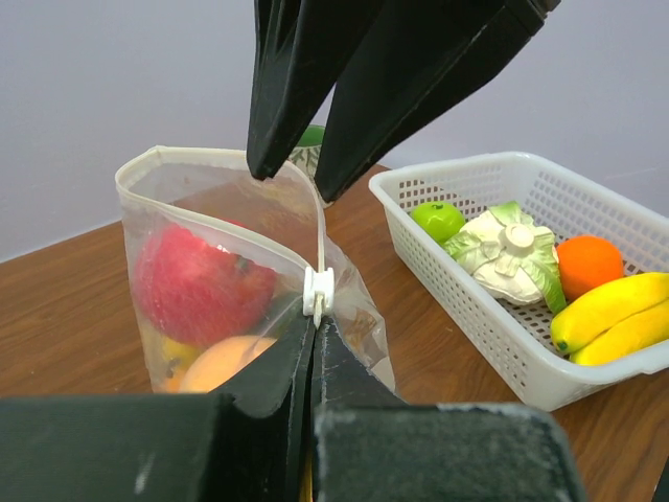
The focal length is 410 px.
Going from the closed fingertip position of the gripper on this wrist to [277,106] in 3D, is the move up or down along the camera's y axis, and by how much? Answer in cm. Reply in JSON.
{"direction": "up", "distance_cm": 6.7}

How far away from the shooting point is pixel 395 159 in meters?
0.832

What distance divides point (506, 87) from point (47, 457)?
0.711 meters

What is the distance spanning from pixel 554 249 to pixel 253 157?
42.1 cm

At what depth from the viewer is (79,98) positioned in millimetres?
535

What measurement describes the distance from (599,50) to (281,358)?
0.614 metres

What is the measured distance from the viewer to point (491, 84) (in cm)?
64.0

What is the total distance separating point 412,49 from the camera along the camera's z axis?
0.126 metres

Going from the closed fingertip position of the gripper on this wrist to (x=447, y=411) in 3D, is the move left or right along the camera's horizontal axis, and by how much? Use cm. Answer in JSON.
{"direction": "right", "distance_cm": 1.7}

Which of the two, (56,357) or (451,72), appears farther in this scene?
(56,357)

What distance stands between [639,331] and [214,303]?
1.328ft

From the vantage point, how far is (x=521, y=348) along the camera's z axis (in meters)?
0.322

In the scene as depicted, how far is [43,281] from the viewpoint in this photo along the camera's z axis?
20.20 inches

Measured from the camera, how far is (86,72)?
1.730 ft

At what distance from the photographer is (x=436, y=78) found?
121 mm

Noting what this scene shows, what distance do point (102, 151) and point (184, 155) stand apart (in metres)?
0.473

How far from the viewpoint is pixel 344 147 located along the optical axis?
0.144 meters

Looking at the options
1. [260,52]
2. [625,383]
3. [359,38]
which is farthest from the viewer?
[625,383]

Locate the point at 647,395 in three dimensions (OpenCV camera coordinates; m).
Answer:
(0.287, 0.133, 0.378)

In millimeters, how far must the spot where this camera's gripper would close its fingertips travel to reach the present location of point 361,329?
36

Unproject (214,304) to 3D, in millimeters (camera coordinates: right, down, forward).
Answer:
(-55, 22, 177)

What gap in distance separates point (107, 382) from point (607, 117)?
26.66 inches

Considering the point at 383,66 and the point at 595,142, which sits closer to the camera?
the point at 383,66

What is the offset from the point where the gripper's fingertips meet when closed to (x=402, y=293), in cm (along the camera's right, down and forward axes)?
(8.3, 2.3, 34.8)

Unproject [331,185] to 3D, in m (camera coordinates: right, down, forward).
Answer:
(-0.003, -0.025, 0.147)

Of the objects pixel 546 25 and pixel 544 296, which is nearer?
pixel 544 296

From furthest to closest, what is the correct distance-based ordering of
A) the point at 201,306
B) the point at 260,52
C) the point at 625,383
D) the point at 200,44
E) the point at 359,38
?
the point at 200,44 > the point at 625,383 > the point at 201,306 > the point at 260,52 > the point at 359,38
